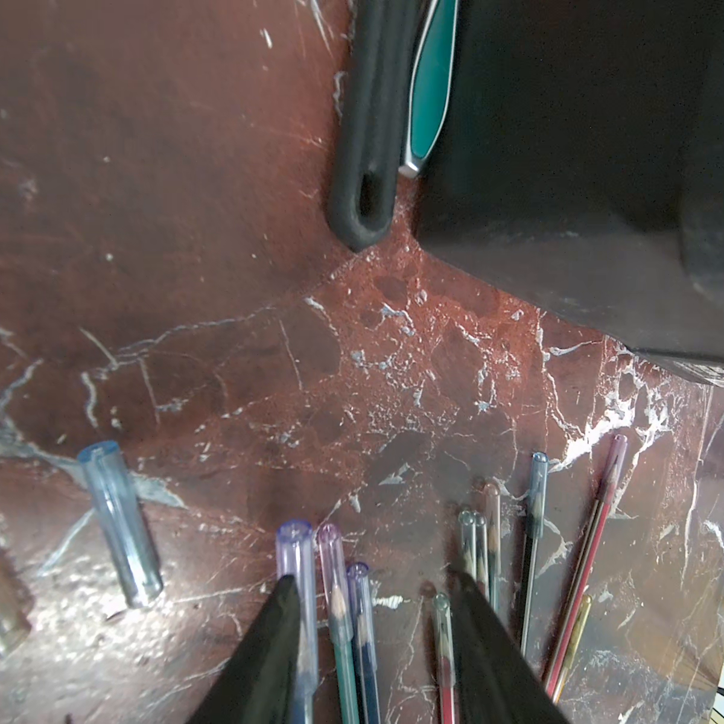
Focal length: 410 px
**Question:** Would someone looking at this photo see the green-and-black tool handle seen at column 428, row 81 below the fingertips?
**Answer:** No.

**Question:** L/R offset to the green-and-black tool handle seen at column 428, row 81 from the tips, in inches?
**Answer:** From here, 0.8 in to the right.

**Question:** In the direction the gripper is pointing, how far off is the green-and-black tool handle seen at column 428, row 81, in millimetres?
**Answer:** Looks like 118 mm.

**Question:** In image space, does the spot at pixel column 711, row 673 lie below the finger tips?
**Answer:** Yes.

